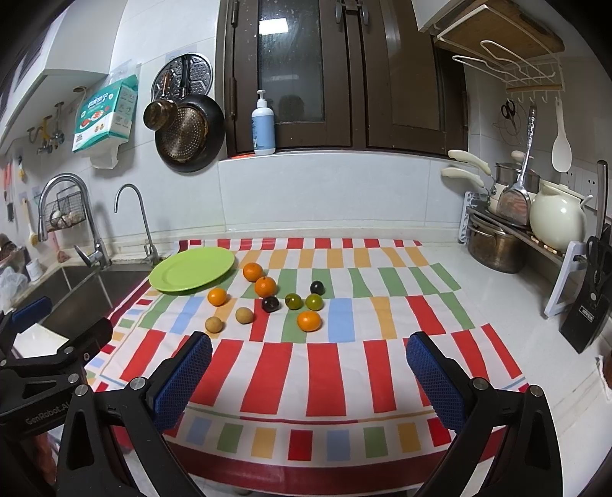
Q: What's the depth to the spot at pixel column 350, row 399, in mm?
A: ~233mm
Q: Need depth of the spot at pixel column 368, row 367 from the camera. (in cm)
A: ~27.6cm
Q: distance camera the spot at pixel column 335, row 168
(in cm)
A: ~57.4cm
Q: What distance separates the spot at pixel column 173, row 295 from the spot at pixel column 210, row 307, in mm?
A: ~111mm
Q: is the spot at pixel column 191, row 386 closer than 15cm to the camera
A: yes
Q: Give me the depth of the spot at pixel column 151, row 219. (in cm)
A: ~63.6cm
